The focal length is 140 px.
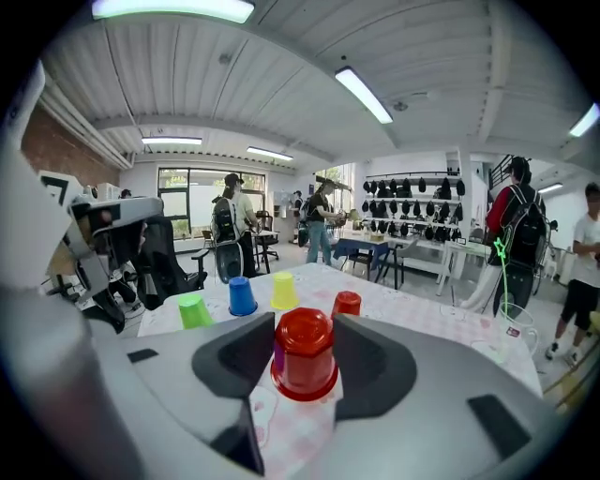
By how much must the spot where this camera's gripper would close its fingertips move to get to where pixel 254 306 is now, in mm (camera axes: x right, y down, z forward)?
(-110, 97, 212)

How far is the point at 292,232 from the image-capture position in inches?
209.37

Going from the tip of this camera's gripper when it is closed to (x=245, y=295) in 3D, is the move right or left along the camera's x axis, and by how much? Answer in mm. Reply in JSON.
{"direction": "left", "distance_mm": 124}

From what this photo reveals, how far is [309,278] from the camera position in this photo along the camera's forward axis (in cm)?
50.2

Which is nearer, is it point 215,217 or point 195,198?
point 215,217

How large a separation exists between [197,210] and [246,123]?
2.97m

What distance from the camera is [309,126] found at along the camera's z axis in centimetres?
239.5

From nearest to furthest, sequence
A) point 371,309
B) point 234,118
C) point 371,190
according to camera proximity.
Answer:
1. point 371,309
2. point 234,118
3. point 371,190

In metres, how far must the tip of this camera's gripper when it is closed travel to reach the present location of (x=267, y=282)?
0.39

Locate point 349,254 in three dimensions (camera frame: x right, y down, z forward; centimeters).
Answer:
(84.2, 18.5, 250.2)

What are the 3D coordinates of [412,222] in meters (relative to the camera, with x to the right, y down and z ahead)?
(2.030, -0.402, 2.217)

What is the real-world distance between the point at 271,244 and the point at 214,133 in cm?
286.0

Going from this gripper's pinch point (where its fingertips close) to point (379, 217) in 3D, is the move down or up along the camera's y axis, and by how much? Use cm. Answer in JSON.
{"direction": "up", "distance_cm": 61.2}

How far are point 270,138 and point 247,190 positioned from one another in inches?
94.73

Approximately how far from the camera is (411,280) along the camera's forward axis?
6.908 ft

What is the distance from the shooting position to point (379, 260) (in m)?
1.98

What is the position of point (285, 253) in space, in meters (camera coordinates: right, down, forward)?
(-0.466, 0.249, 3.768)

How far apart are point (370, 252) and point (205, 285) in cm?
264.8

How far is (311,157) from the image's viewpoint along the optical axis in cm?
407.8

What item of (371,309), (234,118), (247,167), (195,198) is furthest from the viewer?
(247,167)

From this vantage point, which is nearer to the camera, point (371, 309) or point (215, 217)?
point (371, 309)

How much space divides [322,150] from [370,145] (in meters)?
1.31

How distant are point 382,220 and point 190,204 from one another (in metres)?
5.21

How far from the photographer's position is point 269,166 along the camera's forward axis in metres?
4.59

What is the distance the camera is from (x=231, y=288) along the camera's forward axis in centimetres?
29.1

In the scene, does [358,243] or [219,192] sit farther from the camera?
[219,192]

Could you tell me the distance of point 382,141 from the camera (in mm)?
2628
